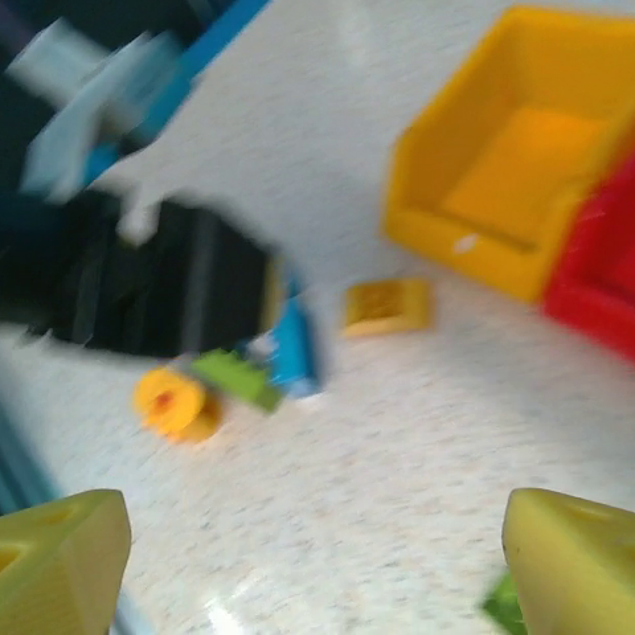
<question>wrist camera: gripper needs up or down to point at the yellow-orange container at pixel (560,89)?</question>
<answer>Up.</answer>
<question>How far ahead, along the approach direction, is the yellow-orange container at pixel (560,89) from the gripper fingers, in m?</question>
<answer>0.343 m.</answer>
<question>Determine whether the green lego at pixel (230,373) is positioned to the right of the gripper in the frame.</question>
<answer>No.</answer>
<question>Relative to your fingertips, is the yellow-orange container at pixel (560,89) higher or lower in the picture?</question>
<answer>Higher.</answer>
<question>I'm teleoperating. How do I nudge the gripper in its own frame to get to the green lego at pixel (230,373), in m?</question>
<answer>Left by 0.056 m, down by 0.119 m and forward by 0.239 m.</answer>
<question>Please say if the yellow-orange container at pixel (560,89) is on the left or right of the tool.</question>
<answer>Right.</answer>
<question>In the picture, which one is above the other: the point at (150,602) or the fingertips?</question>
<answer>The fingertips.</answer>
